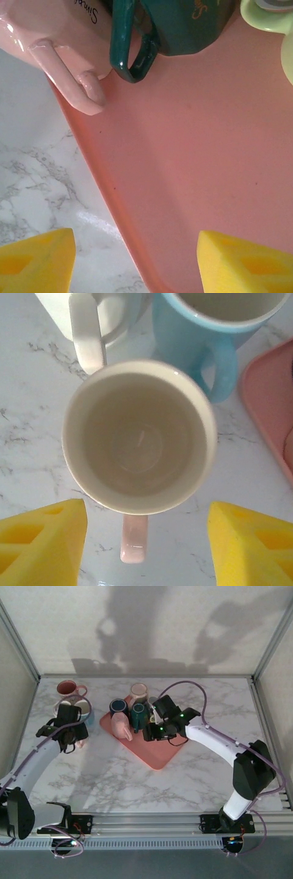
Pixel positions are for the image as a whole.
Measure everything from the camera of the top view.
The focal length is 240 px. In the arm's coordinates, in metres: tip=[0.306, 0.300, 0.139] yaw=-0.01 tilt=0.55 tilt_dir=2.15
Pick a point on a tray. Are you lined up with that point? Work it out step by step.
Tray: at (214, 165)
Spot straight below the gripper: (182, 193)
Gap right in the image ≈ 0.027 m
Gap up in the image ≈ 0.024 m
Image right, in the arm's axes = (cos(yaw), sin(yaw)) = (cos(-0.01), sin(-0.01)) = (1.000, -0.010)
Image up, in the arm's axes = (-sin(yaw), cos(yaw)) = (0.010, 1.000)
Move = gap right × image right + gap up × image up = 0.027 × (1.000, -0.010) + 0.024 × (0.010, 1.000) = (0.027, 0.024) m
Target = tip + move = (0.306, 0.300) + (0.027, 0.024) = (0.333, 0.324) m
Distance to move = √(0.027² + 0.024²) = 0.036 m
Lined up (within 0.02 m)? 0.036 ≥ 0.02, so no
